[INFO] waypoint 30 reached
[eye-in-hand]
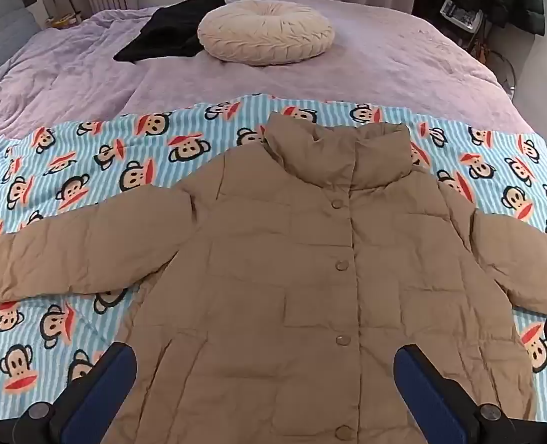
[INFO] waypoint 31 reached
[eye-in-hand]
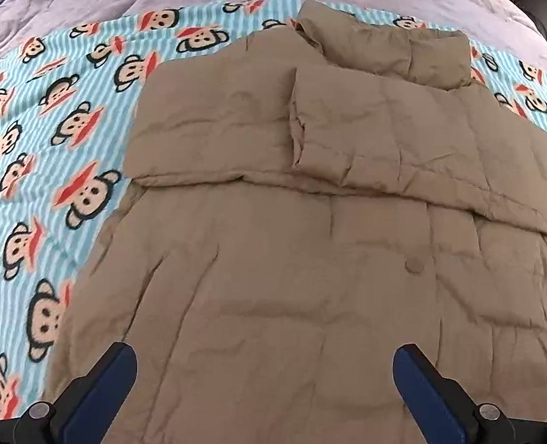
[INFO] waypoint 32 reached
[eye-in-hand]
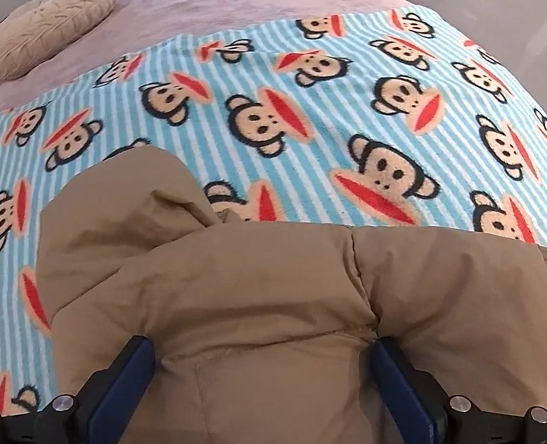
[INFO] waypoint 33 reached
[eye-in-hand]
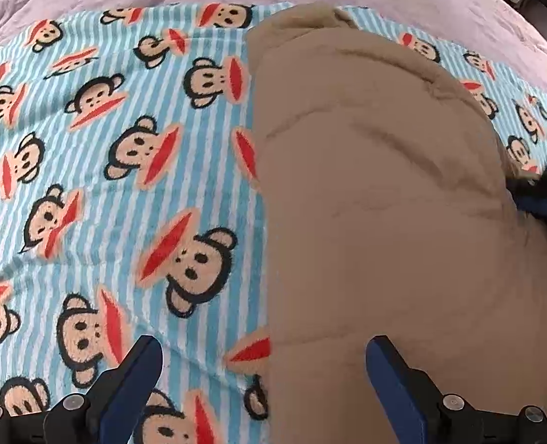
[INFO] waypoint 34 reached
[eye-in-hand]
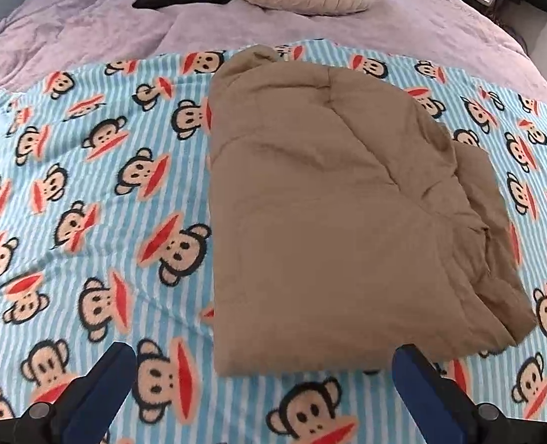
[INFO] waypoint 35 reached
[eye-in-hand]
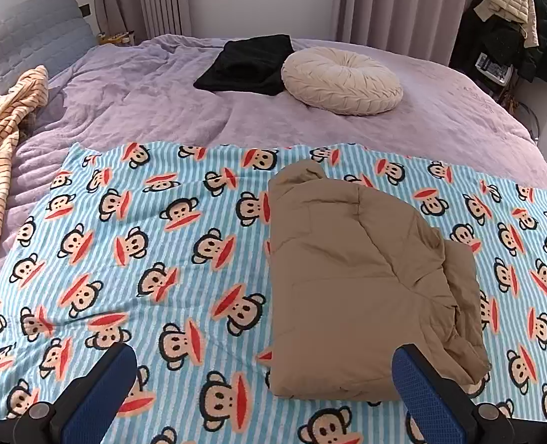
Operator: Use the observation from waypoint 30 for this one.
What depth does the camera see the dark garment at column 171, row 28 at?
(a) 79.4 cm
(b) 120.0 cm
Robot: (a)
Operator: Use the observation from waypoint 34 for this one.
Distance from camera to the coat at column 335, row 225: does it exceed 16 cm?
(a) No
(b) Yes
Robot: (b)
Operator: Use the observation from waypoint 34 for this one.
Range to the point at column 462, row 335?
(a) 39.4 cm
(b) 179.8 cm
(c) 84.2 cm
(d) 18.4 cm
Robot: (d)
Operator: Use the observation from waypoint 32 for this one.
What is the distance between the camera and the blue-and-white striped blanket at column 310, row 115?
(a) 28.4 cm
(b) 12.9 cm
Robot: (a)
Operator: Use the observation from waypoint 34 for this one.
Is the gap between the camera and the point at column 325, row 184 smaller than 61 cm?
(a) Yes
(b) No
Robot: (a)
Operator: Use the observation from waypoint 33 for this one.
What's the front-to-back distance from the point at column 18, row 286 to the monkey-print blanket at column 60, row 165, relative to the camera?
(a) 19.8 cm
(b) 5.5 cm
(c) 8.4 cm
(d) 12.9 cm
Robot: (b)
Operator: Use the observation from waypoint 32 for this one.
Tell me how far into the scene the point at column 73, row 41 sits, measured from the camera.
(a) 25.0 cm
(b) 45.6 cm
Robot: (b)
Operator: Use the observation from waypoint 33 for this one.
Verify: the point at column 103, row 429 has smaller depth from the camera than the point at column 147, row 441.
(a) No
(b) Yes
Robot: (b)
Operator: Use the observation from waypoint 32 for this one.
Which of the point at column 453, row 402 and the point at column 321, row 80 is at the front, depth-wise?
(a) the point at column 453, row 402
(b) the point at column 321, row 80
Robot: (a)
